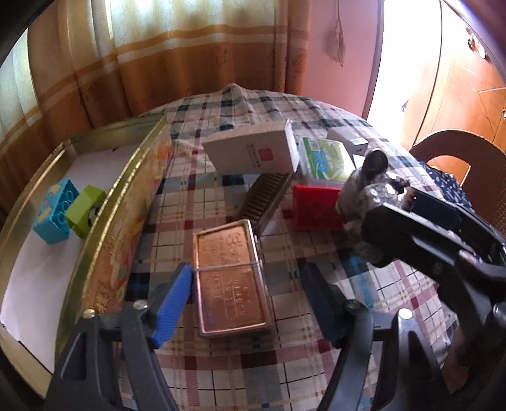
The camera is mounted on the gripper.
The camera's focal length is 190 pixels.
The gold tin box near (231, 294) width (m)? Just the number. 0.042
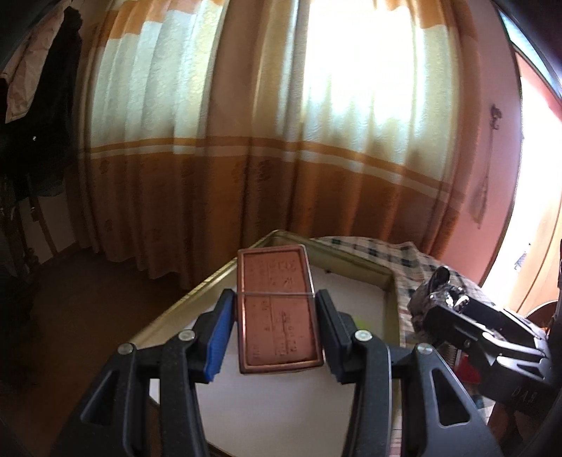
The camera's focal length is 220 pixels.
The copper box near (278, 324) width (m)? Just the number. 0.040
